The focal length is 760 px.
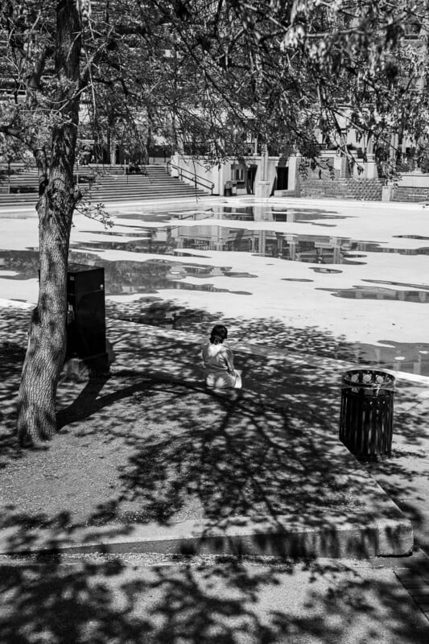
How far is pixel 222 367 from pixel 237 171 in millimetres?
53455

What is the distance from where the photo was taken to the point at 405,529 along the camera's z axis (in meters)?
6.40

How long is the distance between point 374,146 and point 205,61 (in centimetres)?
296

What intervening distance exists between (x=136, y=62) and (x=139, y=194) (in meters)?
41.7

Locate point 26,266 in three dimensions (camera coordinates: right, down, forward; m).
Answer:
(-5.46, -1.61, 22.11)

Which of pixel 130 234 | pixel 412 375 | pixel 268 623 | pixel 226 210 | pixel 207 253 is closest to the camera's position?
pixel 268 623

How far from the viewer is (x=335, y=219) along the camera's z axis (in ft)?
139

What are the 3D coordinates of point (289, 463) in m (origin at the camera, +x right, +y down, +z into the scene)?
(0.77, 1.45, 7.80)

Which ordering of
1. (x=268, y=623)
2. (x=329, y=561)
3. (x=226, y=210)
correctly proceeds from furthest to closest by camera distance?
(x=226, y=210)
(x=329, y=561)
(x=268, y=623)

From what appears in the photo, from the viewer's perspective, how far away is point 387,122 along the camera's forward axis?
7.95 m

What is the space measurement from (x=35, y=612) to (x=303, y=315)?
446 inches

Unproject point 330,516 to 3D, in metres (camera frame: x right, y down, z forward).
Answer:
(1.00, 1.68, 6.58)

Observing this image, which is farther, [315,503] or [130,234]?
[130,234]

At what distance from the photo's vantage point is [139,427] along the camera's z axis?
870 centimetres

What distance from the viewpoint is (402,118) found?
707 cm

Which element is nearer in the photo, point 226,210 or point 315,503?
point 315,503

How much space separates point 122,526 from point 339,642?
204 cm

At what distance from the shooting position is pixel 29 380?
8109mm

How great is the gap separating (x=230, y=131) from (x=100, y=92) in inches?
69.0

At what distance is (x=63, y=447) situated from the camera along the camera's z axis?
806cm

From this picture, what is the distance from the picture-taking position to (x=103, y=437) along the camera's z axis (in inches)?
330

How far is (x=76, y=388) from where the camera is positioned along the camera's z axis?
33.8 feet
